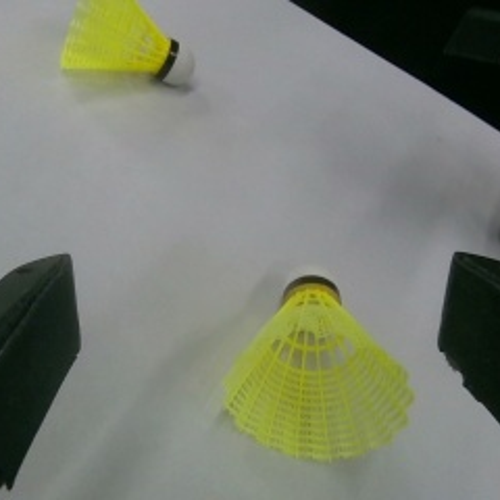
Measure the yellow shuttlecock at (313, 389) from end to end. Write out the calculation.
Real size ≈ 6.2 cm
Endpoints: (263, 327), (364, 451)
Apparent size = √((364 − 263)² + (451 − 327)²) = 160 px
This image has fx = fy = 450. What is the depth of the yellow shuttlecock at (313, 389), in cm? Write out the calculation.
Distance = focal length × real size ÷ apparent size = 450 × 6.2 ÷ 160 = 17.4 cm
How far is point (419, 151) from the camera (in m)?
0.356
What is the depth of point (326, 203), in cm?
28.2
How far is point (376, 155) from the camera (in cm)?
33.4
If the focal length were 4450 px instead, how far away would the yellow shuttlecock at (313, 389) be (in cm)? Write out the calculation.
Distance = focal length × real size ÷ apparent size = 4450 × 6.2 ÷ 160 = 172.4 cm
